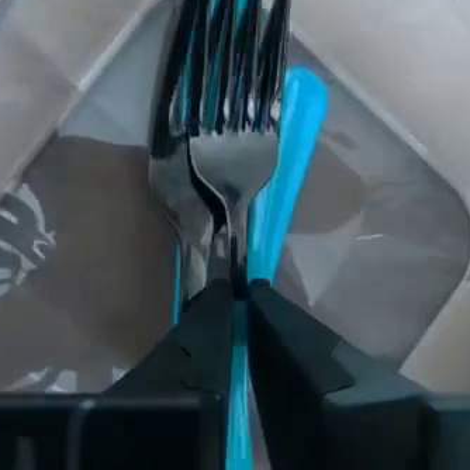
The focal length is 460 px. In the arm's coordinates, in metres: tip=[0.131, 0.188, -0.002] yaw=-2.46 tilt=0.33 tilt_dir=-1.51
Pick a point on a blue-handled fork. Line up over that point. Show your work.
Blue-handled fork: pixel (238, 132)
Going straight down, the gripper lands at: (226, 281)
Error right in the picture ≈ -0.002 m
Error up in the picture ≈ 0.039 m
Picture right, in the arm's axes = (cos(yaw), sin(yaw)) = (cos(-2.46), sin(-2.46)) = (-0.777, -0.630)
Picture up, in the arm's axes = (-sin(yaw), cos(yaw)) = (0.630, -0.777)
Move = error right * picture right + error up * picture up = -0.002 * (-0.777, -0.630) + 0.039 * (0.630, -0.777) = (0.026, -0.029) m
New position = tip + move = (0.131, 0.188) + (0.026, -0.029) = (0.157, 0.159) m
Distance to move = sqrt(0.026^2 + (-0.029)^2) = 0.039 m
Lined up already (within 0.02 m)? 0.039 >= 0.02, so no
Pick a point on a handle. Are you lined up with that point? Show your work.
Handle: pixel (234, 276)
Going straight down, the gripper lands at: (226, 281)
Error right in the picture ≈ -0.003 m
Error up in the picture ≈ 0.006 m
Picture right, in the arm's axes = (cos(yaw), sin(yaw)) = (cos(-2.46), sin(-2.46)) = (-0.777, -0.630)
Picture up, in the arm's axes = (-sin(yaw), cos(yaw)) = (0.630, -0.777)
Move = error right * picture right + error up * picture up = -0.003 * (-0.777, -0.630) + 0.006 * (0.630, -0.777) = (0.006, -0.003) m
New position = tip + move = (0.131, 0.188) + (0.006, -0.003) = (0.137, 0.185) m
Distance to move = sqrt(0.006^2 + (-0.003)^2) = 0.007 m
Lined up (within 0.02 m)? 0.007 < 0.02, so yes
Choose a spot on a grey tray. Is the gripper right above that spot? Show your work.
Grey tray: pixel (35, 148)
Going straight down, the gripper lands at: (226, 281)
Error right in the picture ≈ -0.049 m
Error up in the picture ≈ 0.036 m
Picture right, in the arm's axes = (cos(yaw), sin(yaw)) = (cos(-2.46), sin(-2.46)) = (-0.777, -0.630)
Picture up, in the arm's axes = (-sin(yaw), cos(yaw)) = (0.630, -0.777)
Move = error right * picture right + error up * picture up = -0.049 * (-0.777, -0.630) + 0.036 * (0.630, -0.777) = (0.061, 0.003) m
New position = tip + move = (0.131, 0.188) + (0.061, 0.003) = (0.192, 0.191) m
Distance to move = sqrt(0.061^2 + 0.003^2) = 0.061 m
Lined up (within 0.02 m)? 0.061 >= 0.02, so no
